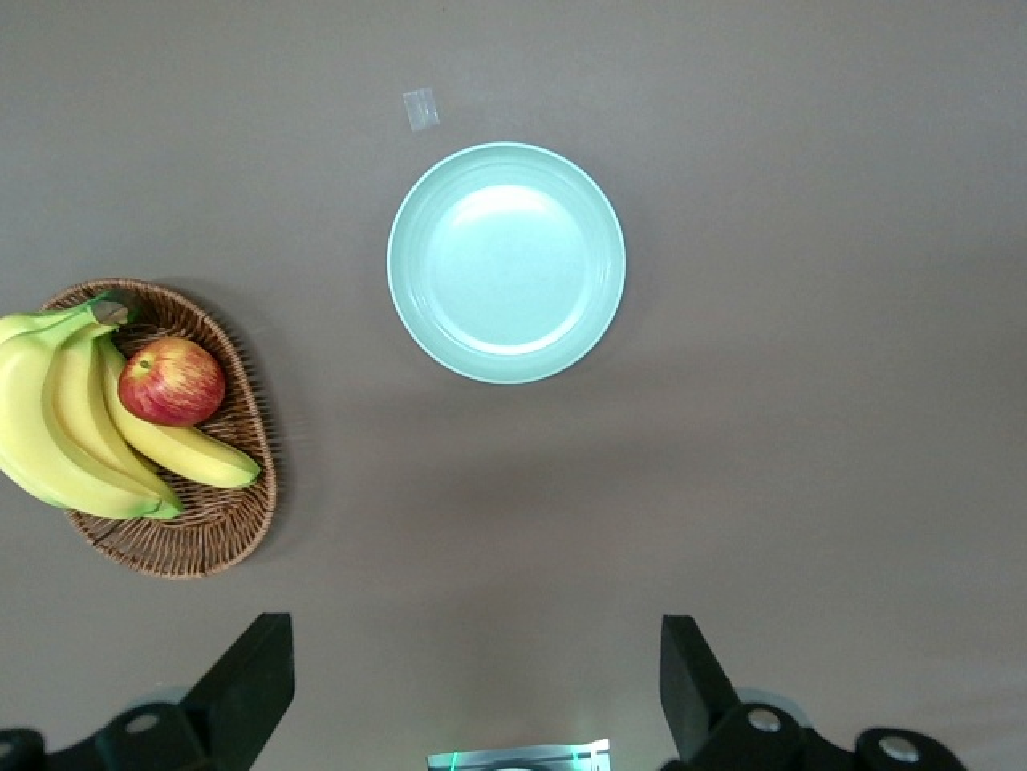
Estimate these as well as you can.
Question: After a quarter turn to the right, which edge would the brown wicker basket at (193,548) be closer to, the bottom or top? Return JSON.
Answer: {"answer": "top"}

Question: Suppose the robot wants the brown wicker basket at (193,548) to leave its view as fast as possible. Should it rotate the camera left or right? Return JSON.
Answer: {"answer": "right"}

